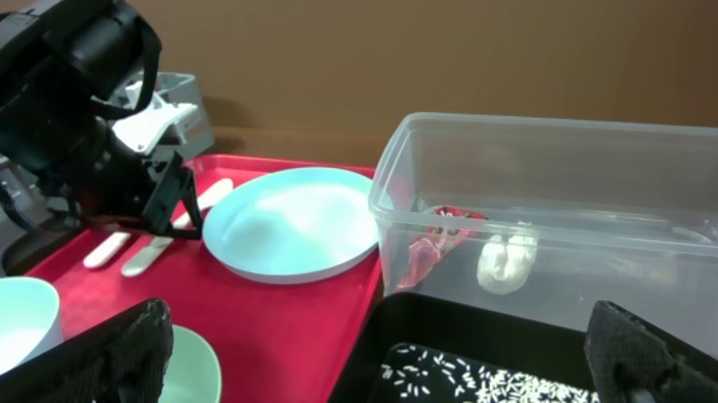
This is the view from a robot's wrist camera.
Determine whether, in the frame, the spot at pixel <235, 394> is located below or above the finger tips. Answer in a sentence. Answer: The spot at pixel <235, 394> appears below the finger tips in the frame.
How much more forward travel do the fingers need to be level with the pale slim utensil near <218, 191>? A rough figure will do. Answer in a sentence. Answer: In the pointing direction, the distance still to close between the jaws and the pale slim utensil near <218, 191> is 14 inches.
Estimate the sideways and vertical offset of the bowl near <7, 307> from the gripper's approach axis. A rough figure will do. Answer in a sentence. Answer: The sideways and vertical offset from the gripper's axis to the bowl near <7, 307> is 11 inches left and 6 inches down.
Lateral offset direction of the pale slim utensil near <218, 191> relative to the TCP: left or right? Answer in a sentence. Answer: Relative to my fingers, the pale slim utensil near <218, 191> is on my left.
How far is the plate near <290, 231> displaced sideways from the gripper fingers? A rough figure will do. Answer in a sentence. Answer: With respect to the gripper tips, the lateral displacement of the plate near <290, 231> is 4 inches left.
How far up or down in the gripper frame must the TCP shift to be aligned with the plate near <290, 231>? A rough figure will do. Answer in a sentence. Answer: The up/down offset of the plate near <290, 231> from the tool axis, in gripper coordinates, is 7 inches down.
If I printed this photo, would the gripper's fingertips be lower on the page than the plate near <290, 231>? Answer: Yes.
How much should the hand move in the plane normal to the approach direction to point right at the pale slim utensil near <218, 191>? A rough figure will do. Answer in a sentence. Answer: To line the gripper up with the pale slim utensil near <218, 191> in its own frame, it should move 7 inches left and 6 inches down.
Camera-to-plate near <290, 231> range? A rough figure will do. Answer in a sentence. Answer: Looking through the camera, the plate near <290, 231> is about 17 inches away.
